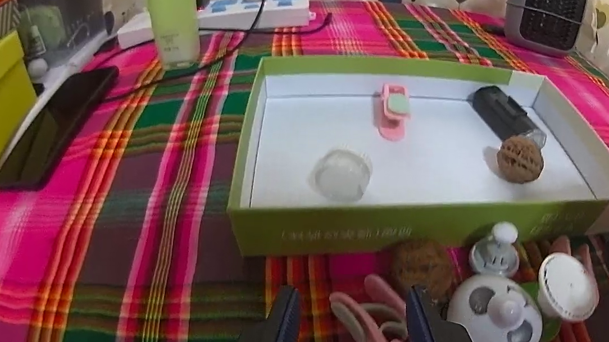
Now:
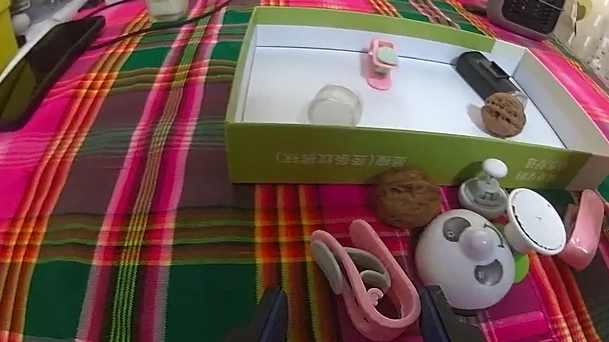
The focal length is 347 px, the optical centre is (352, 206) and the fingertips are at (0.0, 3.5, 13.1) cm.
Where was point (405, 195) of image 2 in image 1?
[420, 274]
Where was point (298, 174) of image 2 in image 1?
[306, 247]
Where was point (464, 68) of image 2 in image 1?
[480, 105]
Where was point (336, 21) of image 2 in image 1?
[346, 67]
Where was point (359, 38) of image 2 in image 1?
[371, 82]
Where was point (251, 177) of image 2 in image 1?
[262, 251]
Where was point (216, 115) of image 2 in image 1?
[227, 180]
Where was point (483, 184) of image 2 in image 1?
[493, 248]
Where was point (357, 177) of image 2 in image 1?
[366, 246]
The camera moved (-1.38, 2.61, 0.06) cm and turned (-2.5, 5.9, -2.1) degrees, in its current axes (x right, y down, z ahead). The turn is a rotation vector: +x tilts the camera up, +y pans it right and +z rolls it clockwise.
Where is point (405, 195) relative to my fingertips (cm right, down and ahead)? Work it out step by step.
In image 1: (420, 274)
Lens distortion: small
With the camera's turn undone = (420, 274) rotated by (2.5, -5.9, 2.1) degrees = (381, 259)
Disparity in y = 259 - 195 = 64 px
Pixels from centre = 259 - 206 = 53 px
Depth = (focal length × move down - pixels from centre × move ahead) / disparity = (347 × 2.61 - 53 × 0.06) / 64 = (905.67 - 3.18) / 64 = 902.49 / 64 = 14.1 cm
Right of the camera = (x - centre x) × depth / focal length = (405 - 352) × 14.1 / 347 = 2.2 cm
Down from the camera = (y - centre y) × depth / focal length = (195 - 206) × 14.1 / 347 = -0.4 cm
From the fingertips = (right, down, depth) - fingertips = (2.2, -0.4, 14.1) - (0.0, 3.5, 13.1) = (2.2, -3.9, 1.0) cm
Between the fingers? no
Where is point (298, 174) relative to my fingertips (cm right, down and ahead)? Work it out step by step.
In image 1: (306, 247)
Lens distortion: small
With the camera's turn undone = (306, 247) rotated by (2.5, -5.9, 2.1) degrees = (268, 230)
Disparity in y = 230 - 174 = 56 px
Pixels from centre = 230 - 206 = 24 px
Depth = (focal length × move down - pixels from centre × move ahead) / disparity = (347 × 2.61 - 24 × 0.06) / 56 = (905.67 - 1.44) / 56 = 904.23 / 56 = 16.1 cm
Right of the camera = (x - centre x) × depth / focal length = (298 - 352) × 16.1 / 347 = -2.5 cm
Down from the camera = (y - centre y) × depth / focal length = (174 - 206) × 16.1 / 347 = -1.5 cm
From the fingertips = (right, down, depth) - fingertips = (-2.5, -1.5, 16.1) - (0.0, 3.5, 13.1) = (-2.5, -5.0, 3.0) cm
Between the fingers? no
